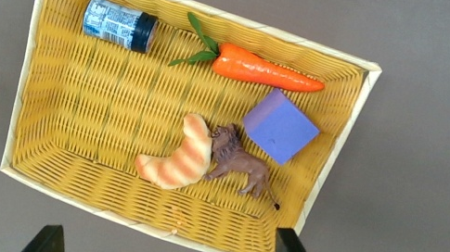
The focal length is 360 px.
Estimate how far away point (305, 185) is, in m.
0.449
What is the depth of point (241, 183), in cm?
50.1
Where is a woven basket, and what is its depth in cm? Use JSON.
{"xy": [37, 75], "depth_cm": 44.4}
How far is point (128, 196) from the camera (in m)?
0.490
